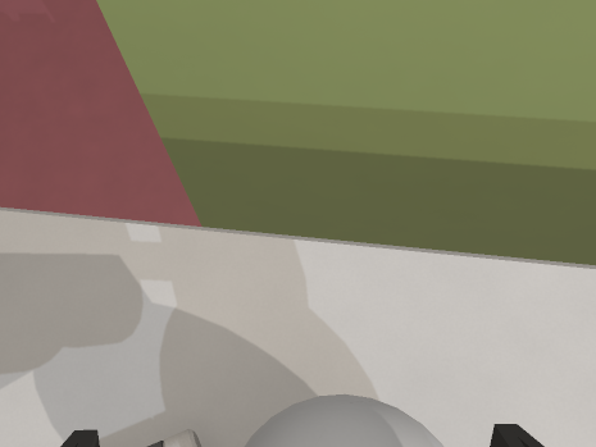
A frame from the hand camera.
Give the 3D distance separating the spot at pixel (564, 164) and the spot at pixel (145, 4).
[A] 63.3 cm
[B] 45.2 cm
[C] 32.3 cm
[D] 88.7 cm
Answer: C
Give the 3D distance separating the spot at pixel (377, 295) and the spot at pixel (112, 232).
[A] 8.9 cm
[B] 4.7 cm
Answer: A
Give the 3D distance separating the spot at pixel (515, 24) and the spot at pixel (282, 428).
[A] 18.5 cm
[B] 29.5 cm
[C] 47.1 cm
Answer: B
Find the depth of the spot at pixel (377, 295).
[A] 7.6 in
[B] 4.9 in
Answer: A
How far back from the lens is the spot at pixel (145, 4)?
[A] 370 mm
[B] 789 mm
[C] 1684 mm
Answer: A
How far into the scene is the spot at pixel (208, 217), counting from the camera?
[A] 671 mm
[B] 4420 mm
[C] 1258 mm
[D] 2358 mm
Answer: A
